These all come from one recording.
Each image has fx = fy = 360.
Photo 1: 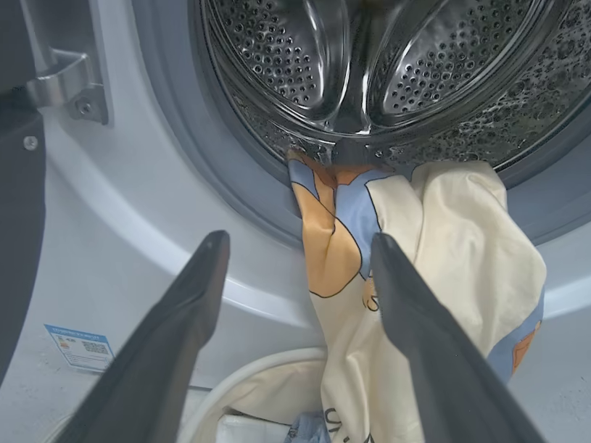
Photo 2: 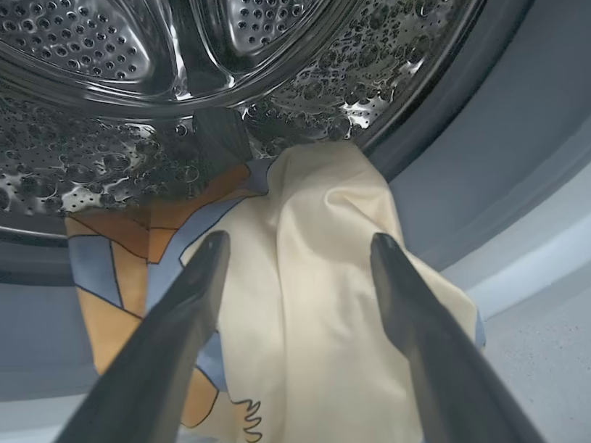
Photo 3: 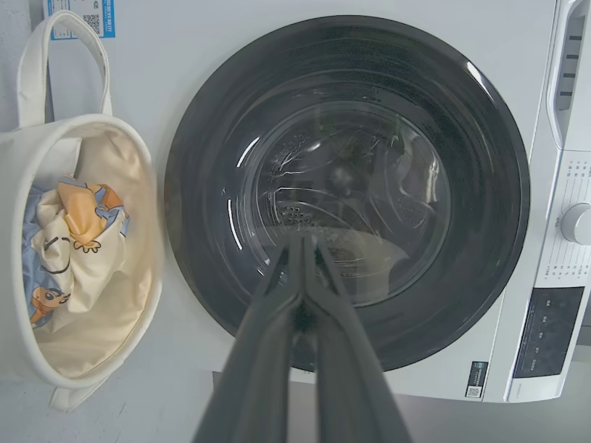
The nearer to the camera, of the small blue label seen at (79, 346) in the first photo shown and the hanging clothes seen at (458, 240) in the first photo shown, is the hanging clothes.
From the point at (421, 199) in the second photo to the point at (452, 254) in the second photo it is 3.1 centimeters.
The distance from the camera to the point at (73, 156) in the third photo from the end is 24.0 centimeters.
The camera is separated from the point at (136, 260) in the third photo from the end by 29.6 centimeters.
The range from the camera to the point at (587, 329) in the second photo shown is 58.6 centimeters.
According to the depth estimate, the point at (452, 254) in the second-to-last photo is 17.2 centimeters from the camera.
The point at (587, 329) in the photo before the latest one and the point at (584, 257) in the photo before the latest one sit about 54.4 centimeters from each other.
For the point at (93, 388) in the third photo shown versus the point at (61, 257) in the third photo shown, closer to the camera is the point at (61, 257) in the third photo shown.
